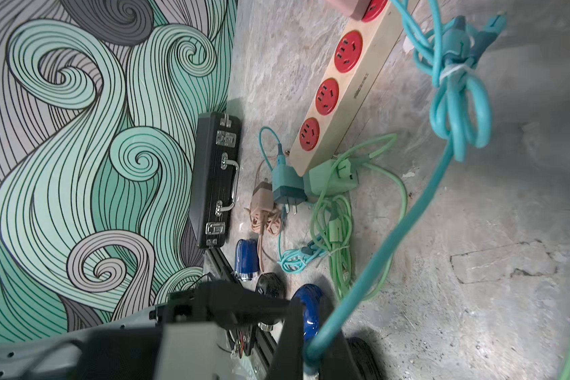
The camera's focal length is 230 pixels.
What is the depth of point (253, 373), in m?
0.404
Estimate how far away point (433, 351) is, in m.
0.173
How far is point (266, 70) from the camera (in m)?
0.437
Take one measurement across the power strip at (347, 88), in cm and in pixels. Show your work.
Actual size ≈ 5.2 cm
Edges: (324, 75), (364, 97)
Apparent size = √((364 - 324)² + (97 - 75)²) = 46 px
